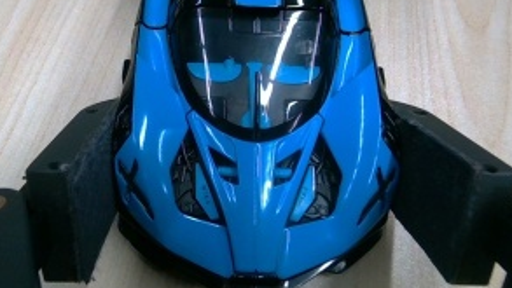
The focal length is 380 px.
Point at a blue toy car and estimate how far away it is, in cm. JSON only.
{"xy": [256, 168], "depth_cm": 7.5}
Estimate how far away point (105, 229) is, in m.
0.079
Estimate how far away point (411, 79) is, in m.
0.123
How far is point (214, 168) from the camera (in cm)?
7.6
